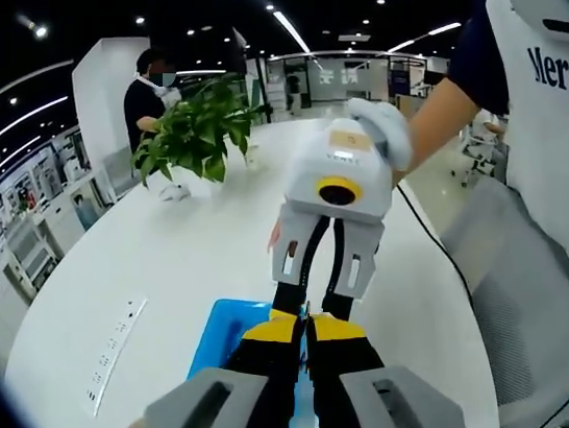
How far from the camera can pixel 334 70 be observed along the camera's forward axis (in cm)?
523.5

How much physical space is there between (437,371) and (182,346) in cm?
35.9

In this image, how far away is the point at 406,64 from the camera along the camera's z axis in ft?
14.292

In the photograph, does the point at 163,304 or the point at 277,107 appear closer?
the point at 163,304

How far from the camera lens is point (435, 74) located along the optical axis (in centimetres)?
306.9

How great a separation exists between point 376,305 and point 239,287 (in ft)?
0.742

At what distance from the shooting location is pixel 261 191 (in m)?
0.647

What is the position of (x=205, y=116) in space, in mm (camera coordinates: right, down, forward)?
(-208, -252, 507)

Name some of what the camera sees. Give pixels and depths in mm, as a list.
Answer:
- container [220,341]: 256 mm
- potted plant [194,133]: 495 mm

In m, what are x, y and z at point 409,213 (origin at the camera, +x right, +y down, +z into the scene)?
(0.288, -0.002, 0.452)

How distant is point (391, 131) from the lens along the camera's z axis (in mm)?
124

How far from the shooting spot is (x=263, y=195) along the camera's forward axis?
626mm

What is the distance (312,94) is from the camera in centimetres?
579.2

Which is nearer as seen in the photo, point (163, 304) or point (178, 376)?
point (178, 376)

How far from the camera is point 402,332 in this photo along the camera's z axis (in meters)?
0.236

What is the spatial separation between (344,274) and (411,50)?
6.950 meters

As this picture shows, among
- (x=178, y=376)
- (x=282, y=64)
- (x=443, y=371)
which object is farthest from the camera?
(x=282, y=64)

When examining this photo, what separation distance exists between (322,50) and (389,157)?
6.776 meters
